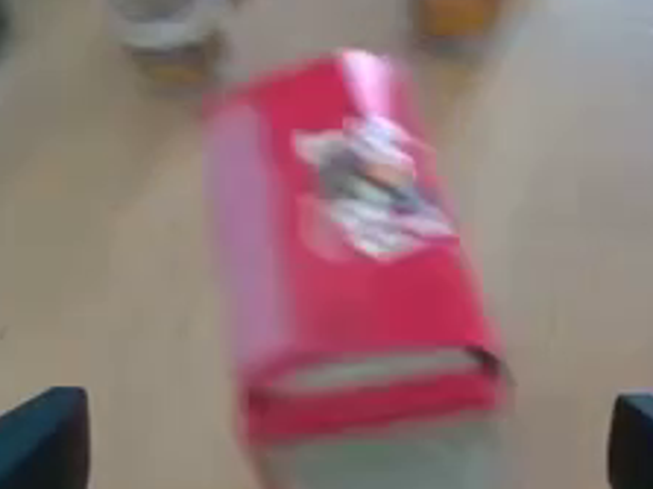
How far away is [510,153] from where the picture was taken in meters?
0.324

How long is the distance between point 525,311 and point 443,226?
140mm

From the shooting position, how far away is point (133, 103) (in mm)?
369

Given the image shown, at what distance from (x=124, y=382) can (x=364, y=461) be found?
159 millimetres

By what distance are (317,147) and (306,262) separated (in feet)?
0.079

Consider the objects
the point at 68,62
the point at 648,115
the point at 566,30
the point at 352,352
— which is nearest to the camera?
the point at 352,352

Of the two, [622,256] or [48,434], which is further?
[622,256]

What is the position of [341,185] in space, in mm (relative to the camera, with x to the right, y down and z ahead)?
(2, -9, 155)

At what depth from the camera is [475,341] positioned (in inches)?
5.47

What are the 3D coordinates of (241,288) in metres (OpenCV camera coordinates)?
(-0.014, 0.007, 0.148)

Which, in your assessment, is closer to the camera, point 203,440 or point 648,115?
point 203,440

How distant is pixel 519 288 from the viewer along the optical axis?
0.290 meters

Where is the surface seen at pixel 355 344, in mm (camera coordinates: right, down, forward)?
(4, 14, 137)

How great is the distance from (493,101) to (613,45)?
49mm

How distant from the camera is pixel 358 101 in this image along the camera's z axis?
168 mm

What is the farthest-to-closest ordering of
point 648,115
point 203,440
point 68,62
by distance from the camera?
point 68,62 → point 648,115 → point 203,440

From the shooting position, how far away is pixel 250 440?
0.139 meters

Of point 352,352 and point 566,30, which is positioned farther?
point 566,30

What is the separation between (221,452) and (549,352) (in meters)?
0.098

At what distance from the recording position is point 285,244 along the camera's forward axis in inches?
5.85

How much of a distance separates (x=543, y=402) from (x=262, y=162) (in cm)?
14.0

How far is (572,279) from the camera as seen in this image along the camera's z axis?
0.290 meters

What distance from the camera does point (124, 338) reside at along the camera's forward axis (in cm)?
30.1
